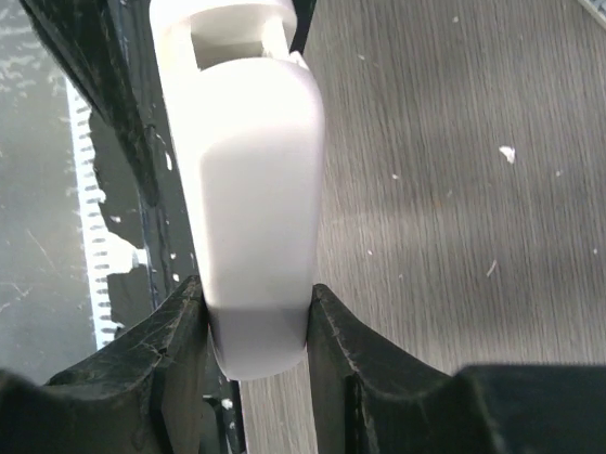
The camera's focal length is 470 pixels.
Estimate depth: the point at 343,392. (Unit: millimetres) Estimated at 82 millimetres.
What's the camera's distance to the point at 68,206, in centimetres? Maybe 38.9 centimetres.
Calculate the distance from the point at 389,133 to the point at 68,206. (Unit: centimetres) About 27.4 centimetres, straight-line.
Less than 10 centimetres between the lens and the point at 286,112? yes
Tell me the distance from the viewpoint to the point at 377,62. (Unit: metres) Its depth is about 0.294 metres.
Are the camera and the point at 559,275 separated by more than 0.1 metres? yes
